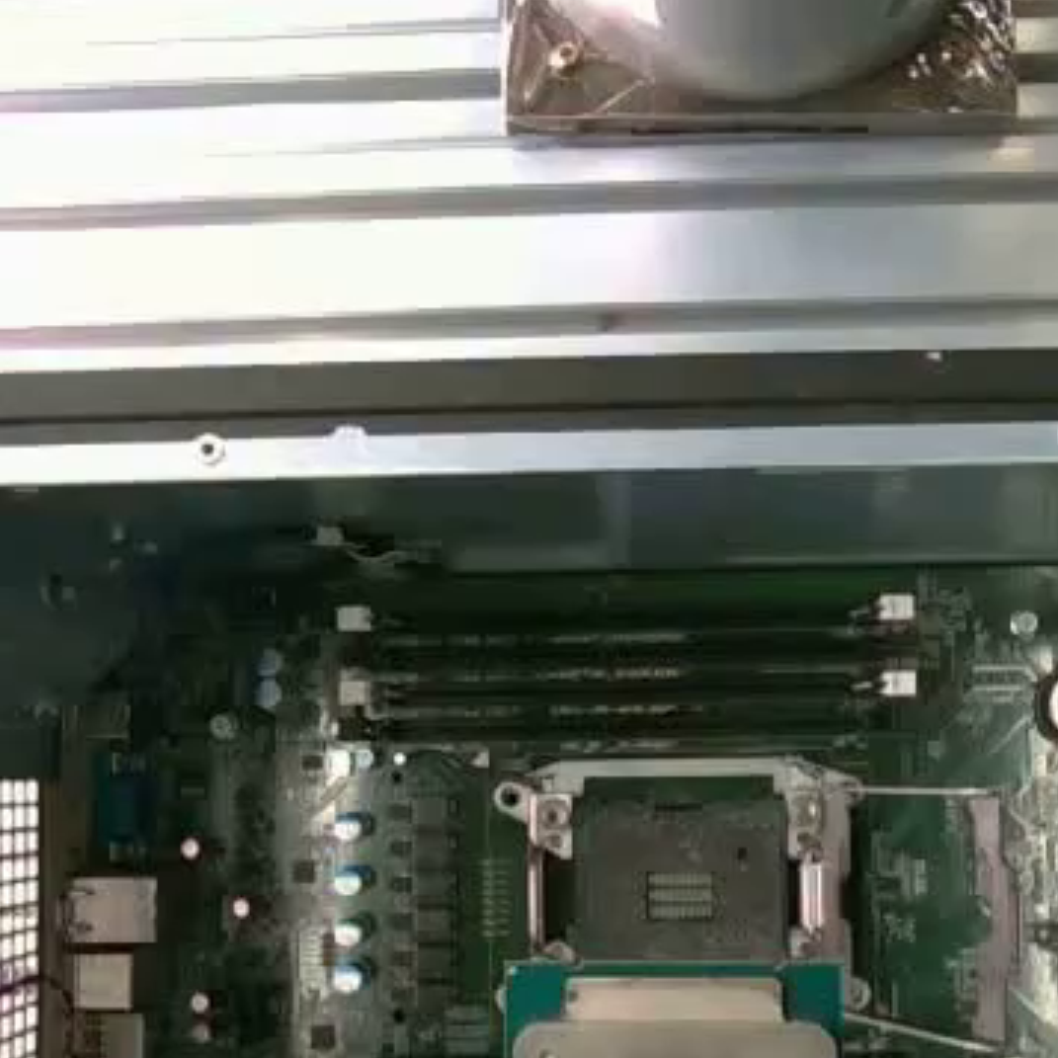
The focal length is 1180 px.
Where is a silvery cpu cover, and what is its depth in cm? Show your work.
Position in the image: (629, 37)
Edges: (508, 40), (1012, 40)
Apparent size = 1012 - 508 = 504 px
Real size ≈ 15.5 cm
Distance from the camera = focal length × real size / apparent size = 1180 × 15.5 / 504 = 36.3 cm
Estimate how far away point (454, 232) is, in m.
0.37
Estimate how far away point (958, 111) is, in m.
0.36
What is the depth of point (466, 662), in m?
0.33
